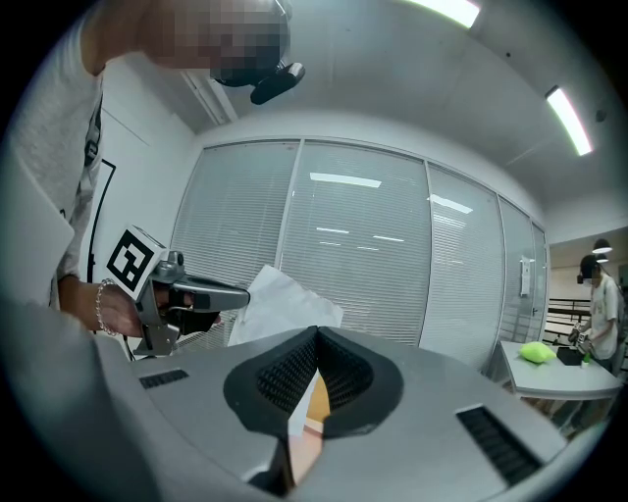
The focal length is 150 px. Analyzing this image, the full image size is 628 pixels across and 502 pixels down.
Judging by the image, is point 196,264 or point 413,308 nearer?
point 413,308

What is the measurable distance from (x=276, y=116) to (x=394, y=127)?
1.17 meters

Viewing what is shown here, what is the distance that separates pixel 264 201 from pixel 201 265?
71.8 centimetres

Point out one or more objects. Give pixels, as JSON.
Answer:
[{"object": "sheet", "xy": [284, 294]}]

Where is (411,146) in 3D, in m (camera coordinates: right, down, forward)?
(0.843, -0.894, 1.008)

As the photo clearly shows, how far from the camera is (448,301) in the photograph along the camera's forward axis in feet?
2.64

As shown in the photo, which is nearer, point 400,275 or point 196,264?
point 400,275

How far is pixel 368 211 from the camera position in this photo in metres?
0.96

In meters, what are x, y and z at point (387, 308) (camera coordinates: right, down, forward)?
(0.459, 0.381, 0.854)

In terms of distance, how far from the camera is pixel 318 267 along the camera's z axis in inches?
36.92

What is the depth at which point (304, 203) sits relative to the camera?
100.9 cm

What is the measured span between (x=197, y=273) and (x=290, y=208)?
2.997 ft

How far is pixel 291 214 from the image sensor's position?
39.59 inches

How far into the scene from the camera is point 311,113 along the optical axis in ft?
3.77

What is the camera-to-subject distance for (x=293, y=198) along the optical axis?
102.1 centimetres

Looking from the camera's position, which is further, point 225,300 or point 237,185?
point 237,185

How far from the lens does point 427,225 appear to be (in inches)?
35.70

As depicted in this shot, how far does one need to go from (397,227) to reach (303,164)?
33.18 inches
